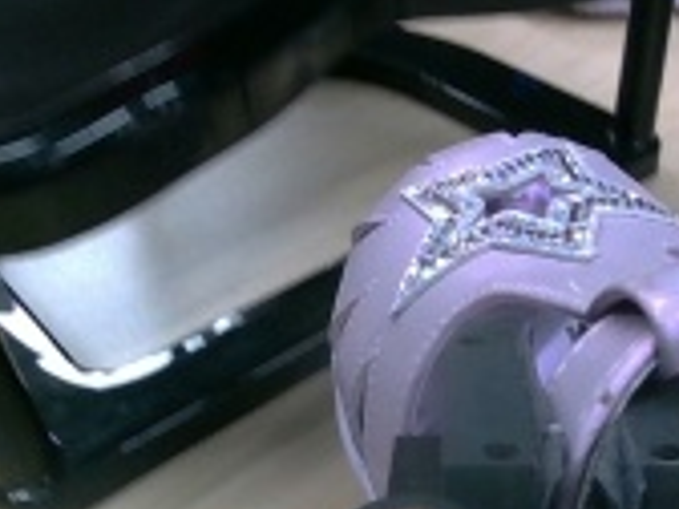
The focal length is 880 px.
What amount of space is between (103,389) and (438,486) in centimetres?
18.9

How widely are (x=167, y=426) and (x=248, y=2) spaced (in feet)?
0.37

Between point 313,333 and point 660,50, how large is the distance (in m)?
0.17

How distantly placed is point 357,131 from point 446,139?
0.04 meters

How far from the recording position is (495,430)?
0.08 m

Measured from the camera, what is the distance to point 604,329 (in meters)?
0.09

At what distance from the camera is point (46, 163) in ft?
0.57

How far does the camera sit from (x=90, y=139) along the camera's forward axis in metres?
0.18

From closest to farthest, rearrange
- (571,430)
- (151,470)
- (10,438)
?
(571,430) → (10,438) → (151,470)

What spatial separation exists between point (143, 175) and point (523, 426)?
0.395 feet

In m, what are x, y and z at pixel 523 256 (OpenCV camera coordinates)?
(0.025, 0.000, 0.118)

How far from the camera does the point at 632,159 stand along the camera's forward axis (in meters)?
0.33

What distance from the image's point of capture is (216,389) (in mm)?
252

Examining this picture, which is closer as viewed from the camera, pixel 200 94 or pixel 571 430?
pixel 571 430

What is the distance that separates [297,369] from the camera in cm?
26.4

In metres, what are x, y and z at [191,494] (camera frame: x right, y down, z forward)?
(-0.039, 0.065, 0.239)

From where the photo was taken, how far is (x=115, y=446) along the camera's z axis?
239mm

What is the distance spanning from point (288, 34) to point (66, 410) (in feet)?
0.39

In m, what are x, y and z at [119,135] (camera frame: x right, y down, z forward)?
(-0.041, -0.022, 0.179)

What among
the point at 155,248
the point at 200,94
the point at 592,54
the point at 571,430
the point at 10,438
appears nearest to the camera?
the point at 571,430

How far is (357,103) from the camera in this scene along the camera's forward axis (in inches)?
15.71

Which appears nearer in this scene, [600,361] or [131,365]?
[600,361]

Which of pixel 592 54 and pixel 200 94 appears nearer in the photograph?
pixel 200 94
